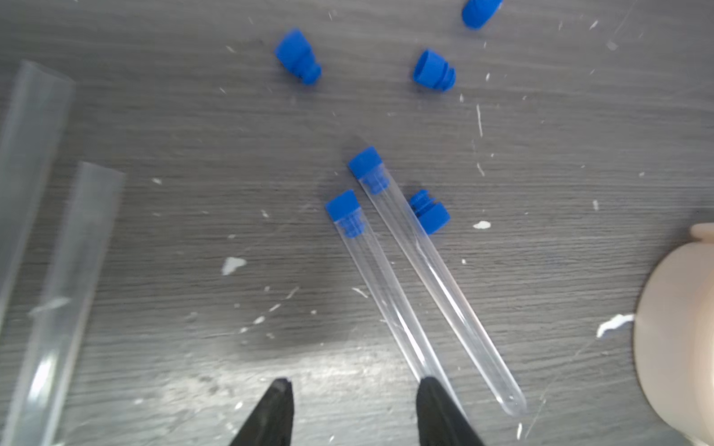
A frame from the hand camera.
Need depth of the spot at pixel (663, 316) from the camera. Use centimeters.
Its depth is about 18.8 centimetres.

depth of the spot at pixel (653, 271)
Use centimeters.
Depth: 20.6 centimetres.

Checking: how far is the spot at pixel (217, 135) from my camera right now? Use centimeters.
It's about 14.2 centimetres away.

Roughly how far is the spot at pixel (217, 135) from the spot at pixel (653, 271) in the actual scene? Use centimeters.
Close to 27.9 centimetres.

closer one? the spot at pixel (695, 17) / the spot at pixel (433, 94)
The spot at pixel (433, 94) is in front.

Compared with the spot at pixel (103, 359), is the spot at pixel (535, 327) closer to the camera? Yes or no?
No

